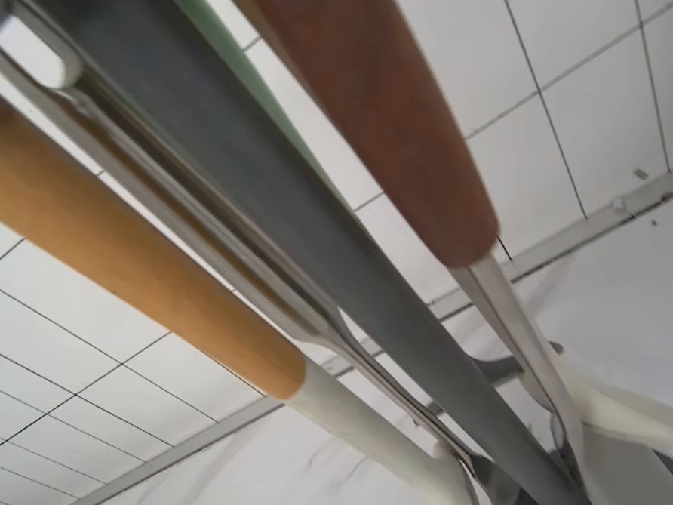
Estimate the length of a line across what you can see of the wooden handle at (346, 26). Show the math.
Actual size ≈ 2.1 cm
Edge pixels: (287, 59), (394, 1)
Apparent size = √((394 − 287)² + (59 − 1)²) = 122 px
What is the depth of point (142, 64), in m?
0.087
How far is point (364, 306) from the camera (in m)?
0.135
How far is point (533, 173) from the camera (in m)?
0.441
